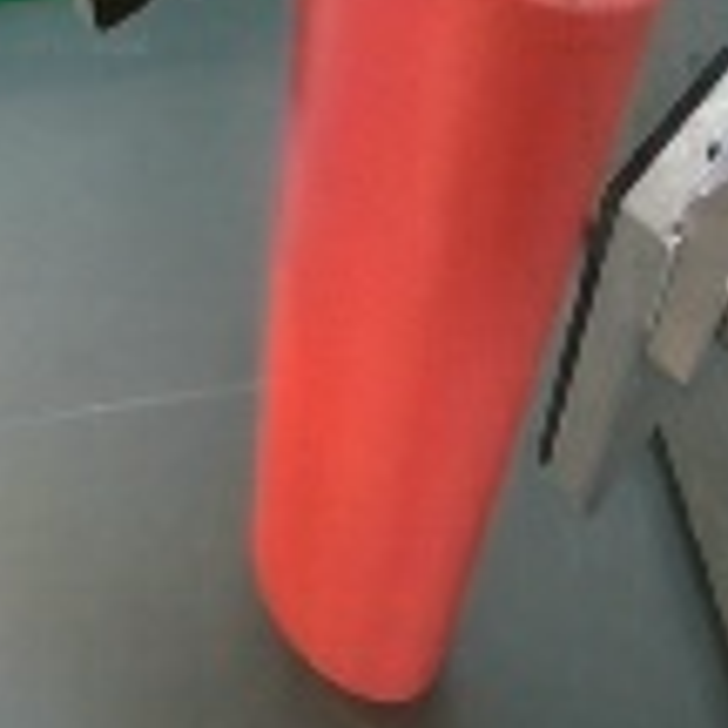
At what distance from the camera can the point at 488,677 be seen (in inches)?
9.90

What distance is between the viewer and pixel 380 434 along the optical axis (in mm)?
184

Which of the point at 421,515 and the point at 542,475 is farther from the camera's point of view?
the point at 542,475

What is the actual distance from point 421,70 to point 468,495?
7.6 centimetres

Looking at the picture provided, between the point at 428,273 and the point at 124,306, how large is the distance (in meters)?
0.15

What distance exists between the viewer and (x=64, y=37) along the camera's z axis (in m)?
0.33

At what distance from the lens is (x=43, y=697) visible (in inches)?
9.20

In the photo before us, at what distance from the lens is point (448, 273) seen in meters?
0.16

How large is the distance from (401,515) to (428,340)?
0.127 ft

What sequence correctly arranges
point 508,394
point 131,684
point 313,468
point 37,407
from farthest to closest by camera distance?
1. point 37,407
2. point 131,684
3. point 313,468
4. point 508,394

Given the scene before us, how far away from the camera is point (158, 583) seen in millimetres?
251

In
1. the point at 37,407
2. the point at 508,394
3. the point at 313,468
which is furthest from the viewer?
the point at 37,407

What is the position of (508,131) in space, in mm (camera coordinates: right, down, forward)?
(19, -23, 139)

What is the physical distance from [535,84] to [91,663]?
156 mm

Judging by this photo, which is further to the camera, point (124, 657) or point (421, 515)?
point (124, 657)

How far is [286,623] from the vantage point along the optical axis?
0.804 feet

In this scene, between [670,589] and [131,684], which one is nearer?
[131,684]

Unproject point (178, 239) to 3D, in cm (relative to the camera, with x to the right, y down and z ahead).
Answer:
(-5.4, -2.7, 30.0)

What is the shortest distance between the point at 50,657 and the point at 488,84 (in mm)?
156

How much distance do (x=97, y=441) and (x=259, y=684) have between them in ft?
0.21

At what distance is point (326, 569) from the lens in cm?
21.8

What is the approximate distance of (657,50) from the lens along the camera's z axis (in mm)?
316

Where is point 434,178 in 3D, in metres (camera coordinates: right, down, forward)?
(0.010, -0.019, 0.147)
